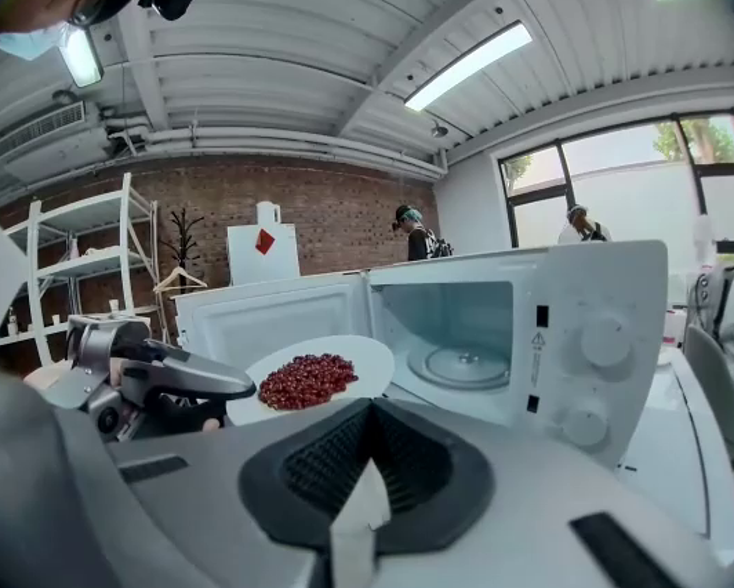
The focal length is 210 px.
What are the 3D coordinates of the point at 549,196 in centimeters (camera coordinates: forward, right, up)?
(198.6, 232.6, 125.2)

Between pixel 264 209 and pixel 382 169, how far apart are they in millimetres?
1887

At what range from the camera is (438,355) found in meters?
0.412

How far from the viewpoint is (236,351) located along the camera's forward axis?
1.018 ft

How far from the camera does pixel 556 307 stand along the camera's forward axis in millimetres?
140

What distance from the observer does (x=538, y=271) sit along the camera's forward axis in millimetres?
154

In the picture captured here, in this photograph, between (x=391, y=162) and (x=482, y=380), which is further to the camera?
(x=391, y=162)

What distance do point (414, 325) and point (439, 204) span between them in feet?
10.950

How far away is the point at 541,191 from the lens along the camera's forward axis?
2.057 meters

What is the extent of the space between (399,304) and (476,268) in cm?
25.6

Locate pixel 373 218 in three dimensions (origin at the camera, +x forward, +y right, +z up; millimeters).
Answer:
(2659, 81, 999)

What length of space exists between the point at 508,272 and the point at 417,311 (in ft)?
1.057

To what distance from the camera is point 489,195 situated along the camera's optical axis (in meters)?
2.523

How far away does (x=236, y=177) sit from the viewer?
5.929 ft

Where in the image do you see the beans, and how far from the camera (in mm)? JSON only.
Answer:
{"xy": [304, 378], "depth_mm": 172}

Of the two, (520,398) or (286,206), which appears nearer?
(520,398)

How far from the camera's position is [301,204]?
2.189 metres

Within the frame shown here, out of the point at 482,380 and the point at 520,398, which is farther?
the point at 482,380
